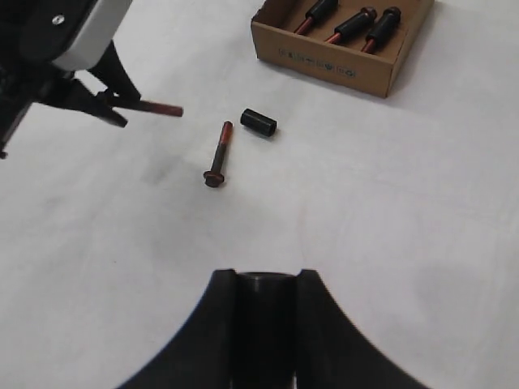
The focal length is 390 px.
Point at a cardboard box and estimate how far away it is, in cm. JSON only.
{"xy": [332, 66], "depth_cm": 38.0}
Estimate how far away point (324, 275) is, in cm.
31.5
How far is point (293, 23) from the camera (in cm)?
44.4
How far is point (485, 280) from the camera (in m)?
0.297
